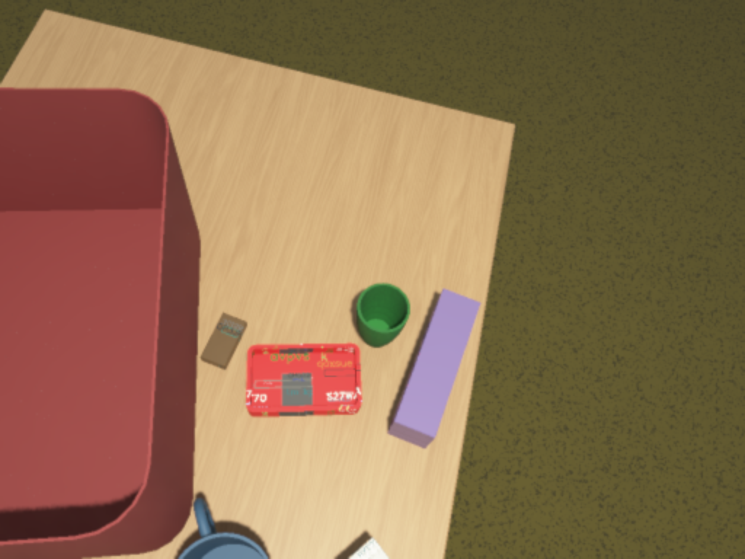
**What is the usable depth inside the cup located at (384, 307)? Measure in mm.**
77

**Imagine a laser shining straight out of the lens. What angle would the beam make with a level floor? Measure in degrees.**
65

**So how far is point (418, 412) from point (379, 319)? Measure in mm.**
141

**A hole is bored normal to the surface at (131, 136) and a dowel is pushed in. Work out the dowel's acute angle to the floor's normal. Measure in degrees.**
90

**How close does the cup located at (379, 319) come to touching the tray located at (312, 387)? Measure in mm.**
10

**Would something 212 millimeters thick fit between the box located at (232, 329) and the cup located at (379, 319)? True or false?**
false

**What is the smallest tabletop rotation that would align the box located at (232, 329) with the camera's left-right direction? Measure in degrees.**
70

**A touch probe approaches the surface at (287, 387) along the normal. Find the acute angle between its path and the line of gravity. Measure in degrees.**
0

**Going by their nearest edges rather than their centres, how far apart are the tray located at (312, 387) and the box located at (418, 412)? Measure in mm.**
38

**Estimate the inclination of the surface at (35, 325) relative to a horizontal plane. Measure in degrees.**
0

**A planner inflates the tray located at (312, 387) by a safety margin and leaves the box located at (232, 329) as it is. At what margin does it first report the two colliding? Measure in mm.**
17

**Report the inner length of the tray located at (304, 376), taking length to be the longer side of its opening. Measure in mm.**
114

